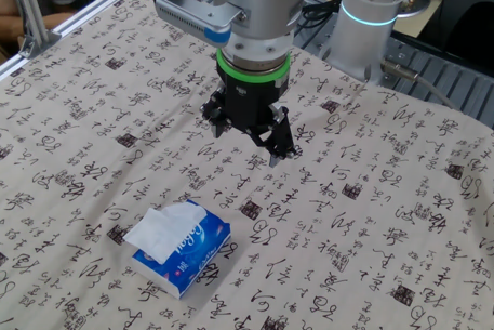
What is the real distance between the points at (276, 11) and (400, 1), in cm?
58.7
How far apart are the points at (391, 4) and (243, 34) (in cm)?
56.7
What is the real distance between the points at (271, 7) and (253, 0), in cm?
2.0
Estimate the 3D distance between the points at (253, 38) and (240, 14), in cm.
3.1
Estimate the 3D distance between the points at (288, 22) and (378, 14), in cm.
53.9
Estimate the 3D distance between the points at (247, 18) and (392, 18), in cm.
61.0
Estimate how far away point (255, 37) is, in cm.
51.9
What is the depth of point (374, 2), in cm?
97.7
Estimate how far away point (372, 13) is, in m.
1.00
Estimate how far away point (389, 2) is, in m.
0.98
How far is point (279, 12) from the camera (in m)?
0.50
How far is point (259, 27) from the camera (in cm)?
50.9
